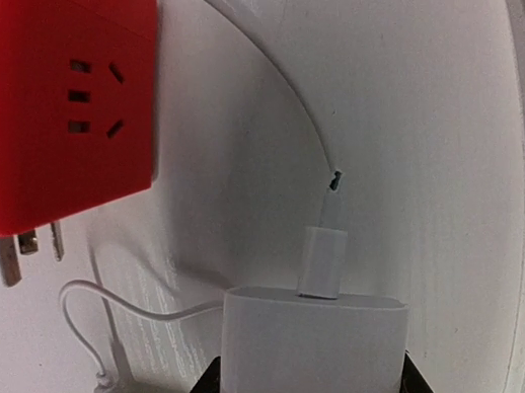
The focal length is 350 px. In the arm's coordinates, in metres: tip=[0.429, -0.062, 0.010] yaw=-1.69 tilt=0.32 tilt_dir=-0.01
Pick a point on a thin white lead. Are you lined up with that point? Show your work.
Thin white lead: pixel (72, 322)
Going straight down, the gripper lands at: (307, 347)
Gap right in the image ≈ -0.094 m
Gap up in the image ≈ 0.001 m
Image right, in the arm's axes = (cos(yaw), sin(yaw)) = (cos(-1.69), sin(-1.69)) = (-0.119, -0.993)
Image up, in the arm's axes = (-sin(yaw), cos(yaw)) = (0.993, -0.119)
Move = gap right × image right + gap up × image up = -0.094 × (-0.119, -0.993) + 0.001 × (0.993, -0.119) = (0.012, 0.093) m
Goal = tip + move = (0.429, -0.062) + (0.012, 0.093) = (0.441, 0.031) m
Length of the move = √(0.012² + 0.093²) = 0.094 m
Lined up (within 0.02 m)? 0.094 ≥ 0.02, so no
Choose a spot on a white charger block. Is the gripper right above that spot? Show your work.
White charger block: pixel (315, 358)
Going straight down, the gripper lands at: (307, 347)
Gap right in the image ≈ 0.003 m
Gap up in the image ≈ 0.023 m (measured in the arm's xy plane; from this camera angle, the point appears below the landing spot)
Image right, in the arm's axes = (cos(yaw), sin(yaw)) = (cos(-1.69), sin(-1.69)) = (-0.119, -0.993)
Image up, in the arm's axes = (-sin(yaw), cos(yaw)) = (0.993, -0.119)
Move = gap right × image right + gap up × image up = 0.003 × (-0.119, -0.993) + 0.023 × (0.993, -0.119) = (0.022, -0.006) m
Goal = tip + move = (0.429, -0.062) + (0.022, -0.006) = (0.451, -0.068) m
Length of the move = √(0.022² + (-0.006)²) = 0.023 m
Lined up (within 0.02 m)? 0.023 ≥ 0.02, so no
